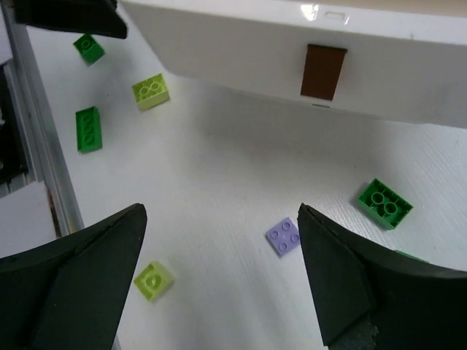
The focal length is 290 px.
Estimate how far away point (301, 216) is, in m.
0.149
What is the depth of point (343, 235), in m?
0.101
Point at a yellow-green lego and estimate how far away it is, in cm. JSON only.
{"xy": [151, 92], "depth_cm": 39.7}
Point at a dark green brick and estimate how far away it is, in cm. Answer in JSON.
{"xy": [383, 204], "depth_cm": 30.5}
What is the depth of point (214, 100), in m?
0.393
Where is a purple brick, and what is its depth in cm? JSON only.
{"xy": [282, 236], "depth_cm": 31.2}
